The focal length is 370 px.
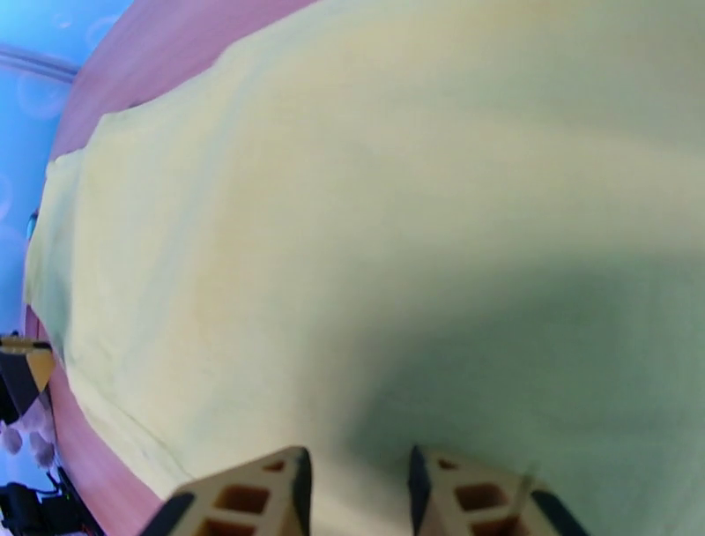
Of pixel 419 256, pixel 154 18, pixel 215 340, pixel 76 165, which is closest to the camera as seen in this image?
pixel 419 256

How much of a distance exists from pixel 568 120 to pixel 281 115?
100 millimetres

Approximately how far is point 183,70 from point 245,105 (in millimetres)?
89

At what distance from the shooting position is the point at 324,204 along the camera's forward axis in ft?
0.376

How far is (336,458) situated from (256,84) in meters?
0.148

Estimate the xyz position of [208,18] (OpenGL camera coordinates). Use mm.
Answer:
(-101, 167, -177)

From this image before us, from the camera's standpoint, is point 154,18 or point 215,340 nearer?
point 215,340

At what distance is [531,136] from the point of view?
0.084 meters

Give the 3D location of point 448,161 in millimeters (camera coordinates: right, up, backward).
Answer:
(23, 31, -95)

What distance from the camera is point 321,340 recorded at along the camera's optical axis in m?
0.111

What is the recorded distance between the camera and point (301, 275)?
0.117 meters

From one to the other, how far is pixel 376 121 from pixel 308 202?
34 millimetres

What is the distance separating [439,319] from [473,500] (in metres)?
0.047

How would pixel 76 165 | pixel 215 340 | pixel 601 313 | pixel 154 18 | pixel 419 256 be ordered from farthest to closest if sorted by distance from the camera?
pixel 76 165 > pixel 154 18 > pixel 215 340 > pixel 419 256 > pixel 601 313

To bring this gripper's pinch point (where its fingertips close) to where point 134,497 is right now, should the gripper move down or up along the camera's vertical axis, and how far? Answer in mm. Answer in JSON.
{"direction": "down", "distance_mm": 113}

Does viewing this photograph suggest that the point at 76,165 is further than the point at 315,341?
Yes

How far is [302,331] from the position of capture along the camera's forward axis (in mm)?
115

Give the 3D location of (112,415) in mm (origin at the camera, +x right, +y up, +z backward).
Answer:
(-169, -93, -191)

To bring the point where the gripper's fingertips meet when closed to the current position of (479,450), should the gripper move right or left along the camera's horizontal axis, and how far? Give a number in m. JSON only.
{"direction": "right", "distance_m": 0.028}

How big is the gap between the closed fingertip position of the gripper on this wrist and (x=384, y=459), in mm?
11

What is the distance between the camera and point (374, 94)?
10.8 cm

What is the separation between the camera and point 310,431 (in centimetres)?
11.1

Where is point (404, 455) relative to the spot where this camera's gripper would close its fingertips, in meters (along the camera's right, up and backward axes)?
(0.010, -0.002, -0.006)

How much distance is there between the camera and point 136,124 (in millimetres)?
206

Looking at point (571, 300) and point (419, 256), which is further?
point (419, 256)

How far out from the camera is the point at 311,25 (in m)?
0.127

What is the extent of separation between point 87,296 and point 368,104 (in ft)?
0.818
